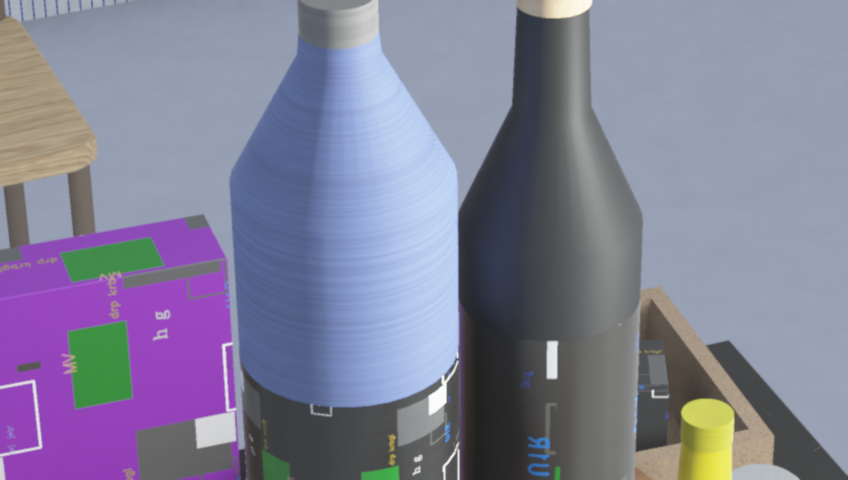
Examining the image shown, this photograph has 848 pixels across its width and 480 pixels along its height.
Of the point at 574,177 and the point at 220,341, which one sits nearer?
the point at 574,177

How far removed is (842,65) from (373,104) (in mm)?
3449

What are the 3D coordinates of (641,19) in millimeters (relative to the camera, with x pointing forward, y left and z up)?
(4503, -372, 377)

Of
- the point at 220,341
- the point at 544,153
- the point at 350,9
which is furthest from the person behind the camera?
the point at 220,341

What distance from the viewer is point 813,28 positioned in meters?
4.465

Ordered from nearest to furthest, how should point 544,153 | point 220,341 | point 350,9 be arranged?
point 350,9
point 544,153
point 220,341

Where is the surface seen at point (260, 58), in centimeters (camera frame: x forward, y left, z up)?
(439.6, 27.3, 30.3)

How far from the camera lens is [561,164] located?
3.417 feet

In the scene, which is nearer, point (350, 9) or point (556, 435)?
point (350, 9)

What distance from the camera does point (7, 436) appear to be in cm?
171.4

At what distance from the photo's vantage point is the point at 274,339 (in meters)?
1.013

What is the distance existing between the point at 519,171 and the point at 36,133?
2232mm

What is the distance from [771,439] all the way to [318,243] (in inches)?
32.70

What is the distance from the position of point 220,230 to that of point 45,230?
261mm

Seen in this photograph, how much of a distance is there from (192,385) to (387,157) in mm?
782

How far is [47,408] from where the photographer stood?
171.3cm

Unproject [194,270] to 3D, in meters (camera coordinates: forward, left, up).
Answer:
(1.697, 0.148, -0.020)

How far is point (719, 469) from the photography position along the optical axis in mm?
1509

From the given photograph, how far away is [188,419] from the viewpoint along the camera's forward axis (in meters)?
1.753

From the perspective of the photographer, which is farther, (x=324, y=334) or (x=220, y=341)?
(x=220, y=341)

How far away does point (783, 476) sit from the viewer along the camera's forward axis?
161.5cm

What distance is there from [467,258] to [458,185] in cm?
295.1

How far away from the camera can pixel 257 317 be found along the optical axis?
1.016m
